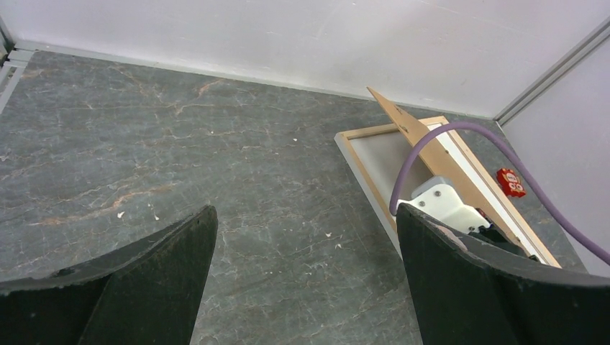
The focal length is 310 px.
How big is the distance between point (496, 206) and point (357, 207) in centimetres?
34.0

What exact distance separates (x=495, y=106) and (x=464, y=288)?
971mm

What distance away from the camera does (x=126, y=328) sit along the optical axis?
0.075m

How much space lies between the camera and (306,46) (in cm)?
65.0

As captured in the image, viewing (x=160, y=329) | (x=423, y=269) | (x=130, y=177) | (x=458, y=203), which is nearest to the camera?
(x=160, y=329)

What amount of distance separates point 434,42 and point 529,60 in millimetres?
279

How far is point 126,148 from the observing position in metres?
0.493

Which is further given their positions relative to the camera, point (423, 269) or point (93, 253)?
point (93, 253)

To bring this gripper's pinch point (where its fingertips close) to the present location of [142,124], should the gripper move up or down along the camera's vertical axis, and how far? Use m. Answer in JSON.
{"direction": "up", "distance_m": 0.102}

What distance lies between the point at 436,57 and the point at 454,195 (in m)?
0.522

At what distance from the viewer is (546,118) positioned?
2.670 feet

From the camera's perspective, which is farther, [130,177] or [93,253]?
[130,177]

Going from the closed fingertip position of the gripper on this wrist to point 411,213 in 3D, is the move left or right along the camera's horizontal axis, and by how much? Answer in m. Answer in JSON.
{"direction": "right", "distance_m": 0.044}

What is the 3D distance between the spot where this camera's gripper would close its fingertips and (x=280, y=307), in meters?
0.335

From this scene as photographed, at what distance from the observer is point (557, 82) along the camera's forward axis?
794mm

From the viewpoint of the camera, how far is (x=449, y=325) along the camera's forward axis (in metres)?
0.094

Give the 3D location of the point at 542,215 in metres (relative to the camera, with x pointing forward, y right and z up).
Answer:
(0.730, 0.550, -0.100)

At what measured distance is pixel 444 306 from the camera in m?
0.097

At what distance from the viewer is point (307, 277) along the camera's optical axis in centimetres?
47.0

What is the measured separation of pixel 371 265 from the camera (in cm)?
51.6

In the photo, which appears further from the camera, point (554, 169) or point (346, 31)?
point (554, 169)

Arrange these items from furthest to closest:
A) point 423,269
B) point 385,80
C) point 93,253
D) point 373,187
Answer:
point 385,80 > point 373,187 > point 93,253 > point 423,269

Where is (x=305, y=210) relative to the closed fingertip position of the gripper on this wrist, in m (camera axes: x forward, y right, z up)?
(0.384, -0.006, -0.045)

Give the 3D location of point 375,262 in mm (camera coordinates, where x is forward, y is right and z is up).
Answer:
(520, 109, -149)

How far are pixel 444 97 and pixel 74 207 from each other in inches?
32.86

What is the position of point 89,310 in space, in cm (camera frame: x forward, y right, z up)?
(6.3, -4.5, -2.8)

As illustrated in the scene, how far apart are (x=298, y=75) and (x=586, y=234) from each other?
759mm
